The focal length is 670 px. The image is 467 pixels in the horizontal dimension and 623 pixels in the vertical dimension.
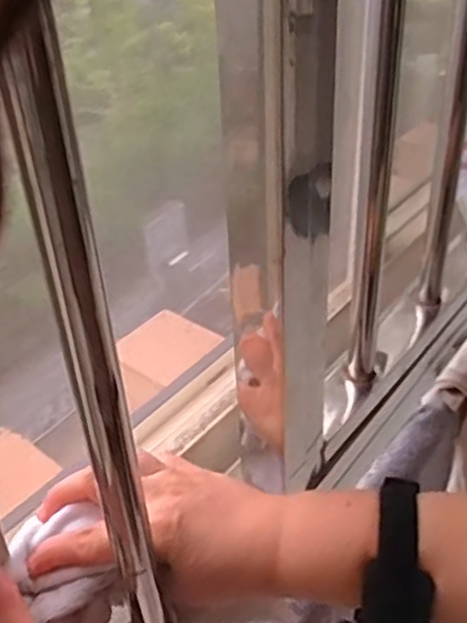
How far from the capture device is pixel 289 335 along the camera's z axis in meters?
0.39

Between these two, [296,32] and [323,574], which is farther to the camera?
[323,574]

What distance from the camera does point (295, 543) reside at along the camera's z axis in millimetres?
387

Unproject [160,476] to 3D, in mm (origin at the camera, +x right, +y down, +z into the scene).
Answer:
(-44, 99, 425)

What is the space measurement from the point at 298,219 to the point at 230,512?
0.18 m

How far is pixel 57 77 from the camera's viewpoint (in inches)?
8.22

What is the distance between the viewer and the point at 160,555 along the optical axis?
394 mm

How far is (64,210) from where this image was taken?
23.6 centimetres

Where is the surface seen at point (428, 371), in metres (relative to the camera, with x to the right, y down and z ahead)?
(0.208, 0.063, 0.724)

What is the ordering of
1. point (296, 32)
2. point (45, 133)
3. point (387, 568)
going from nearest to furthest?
1. point (45, 133)
2. point (296, 32)
3. point (387, 568)

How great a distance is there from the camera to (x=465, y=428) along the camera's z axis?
82.8cm

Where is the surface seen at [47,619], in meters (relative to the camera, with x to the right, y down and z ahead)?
(-0.101, 0.164, 0.386)

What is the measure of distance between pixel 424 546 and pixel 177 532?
0.14 meters

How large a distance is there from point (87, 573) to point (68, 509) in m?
0.04

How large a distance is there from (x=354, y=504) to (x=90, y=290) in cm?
21.8

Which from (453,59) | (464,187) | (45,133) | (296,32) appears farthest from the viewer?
(464,187)

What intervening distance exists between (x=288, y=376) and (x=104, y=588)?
0.16 m

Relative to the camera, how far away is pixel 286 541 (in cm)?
38.9

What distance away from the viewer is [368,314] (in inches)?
20.38

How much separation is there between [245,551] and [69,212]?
9.35 inches

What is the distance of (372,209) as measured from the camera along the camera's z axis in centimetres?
46.2

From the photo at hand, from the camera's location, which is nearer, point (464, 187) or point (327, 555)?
point (327, 555)

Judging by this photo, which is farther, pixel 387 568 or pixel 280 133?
pixel 387 568
